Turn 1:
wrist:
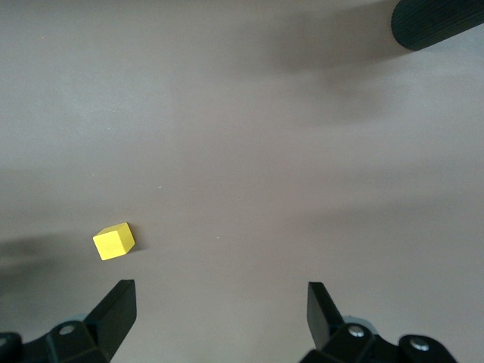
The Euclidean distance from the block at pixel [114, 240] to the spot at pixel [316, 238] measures 0.386 metres.
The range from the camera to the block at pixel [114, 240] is 0.535 metres.
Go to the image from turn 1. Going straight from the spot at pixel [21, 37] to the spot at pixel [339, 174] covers 0.629 metres.
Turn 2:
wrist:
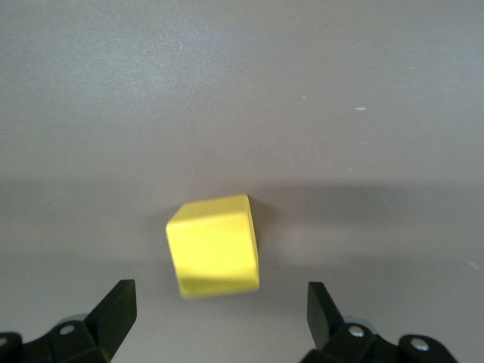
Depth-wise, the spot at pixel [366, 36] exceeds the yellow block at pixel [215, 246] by 0.027 metres.
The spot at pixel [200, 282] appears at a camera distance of 0.169 metres.
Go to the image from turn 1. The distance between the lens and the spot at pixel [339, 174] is 0.562 metres.
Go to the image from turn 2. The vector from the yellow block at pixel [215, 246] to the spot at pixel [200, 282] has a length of 0.023 metres.
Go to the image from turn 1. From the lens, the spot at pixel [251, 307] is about 0.618 metres away.
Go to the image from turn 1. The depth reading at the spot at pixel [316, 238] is 0.587 metres.
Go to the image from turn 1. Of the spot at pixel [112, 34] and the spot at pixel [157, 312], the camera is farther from the spot at pixel [157, 312].
